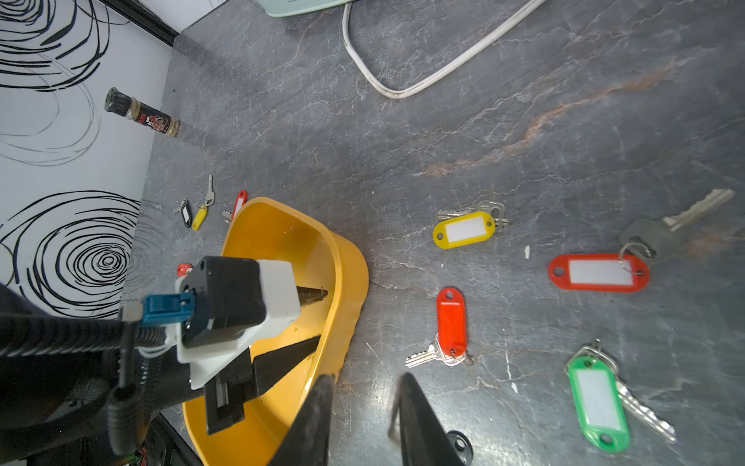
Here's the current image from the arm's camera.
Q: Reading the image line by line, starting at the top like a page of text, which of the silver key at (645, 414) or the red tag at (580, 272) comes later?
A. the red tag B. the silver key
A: B. the silver key
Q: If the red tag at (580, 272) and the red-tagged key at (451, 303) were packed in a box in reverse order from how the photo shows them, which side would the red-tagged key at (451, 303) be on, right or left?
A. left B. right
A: B. right
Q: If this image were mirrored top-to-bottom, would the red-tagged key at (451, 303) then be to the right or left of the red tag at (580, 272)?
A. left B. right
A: A. left
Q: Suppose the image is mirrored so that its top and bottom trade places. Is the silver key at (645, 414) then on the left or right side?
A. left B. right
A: B. right
